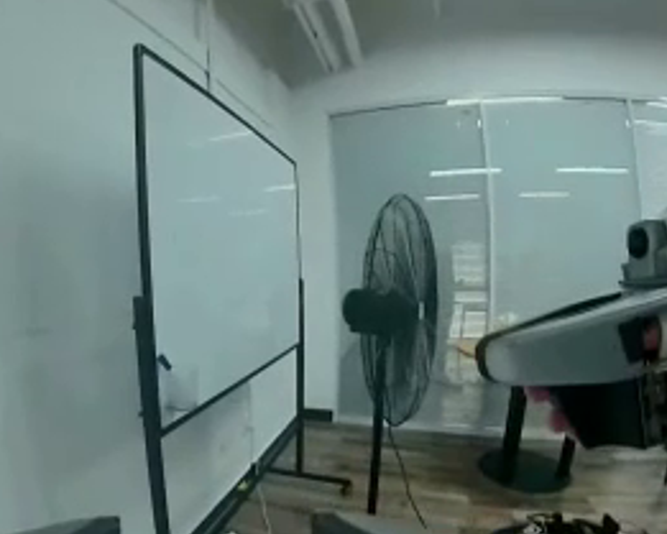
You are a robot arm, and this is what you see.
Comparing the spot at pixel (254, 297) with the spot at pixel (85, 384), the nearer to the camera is the spot at pixel (85, 384).
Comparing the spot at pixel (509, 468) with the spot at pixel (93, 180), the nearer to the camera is the spot at pixel (93, 180).
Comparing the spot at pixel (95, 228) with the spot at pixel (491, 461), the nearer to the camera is the spot at pixel (95, 228).
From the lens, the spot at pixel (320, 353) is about 2.83 m away.
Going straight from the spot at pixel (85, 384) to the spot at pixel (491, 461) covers 2.31 m.
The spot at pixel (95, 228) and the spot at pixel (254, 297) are 0.57 m apart.
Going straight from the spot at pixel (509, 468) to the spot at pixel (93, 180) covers 2.44 m.
